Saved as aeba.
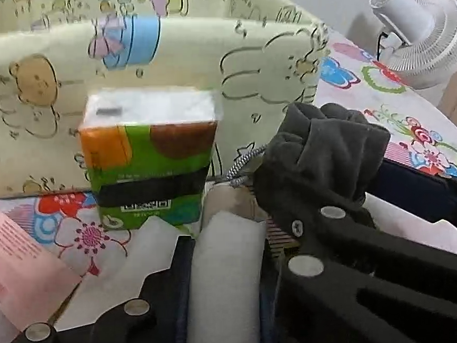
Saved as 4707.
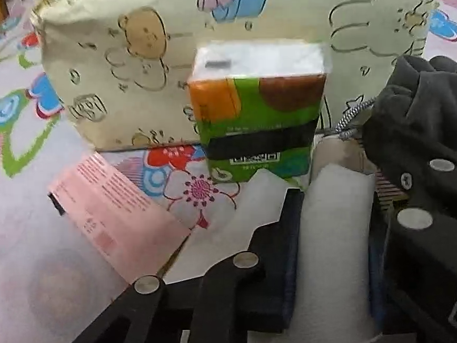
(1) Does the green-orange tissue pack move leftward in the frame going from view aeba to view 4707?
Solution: No.
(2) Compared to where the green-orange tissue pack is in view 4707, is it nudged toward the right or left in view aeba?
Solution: Left.
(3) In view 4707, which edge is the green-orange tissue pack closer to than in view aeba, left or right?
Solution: Right.
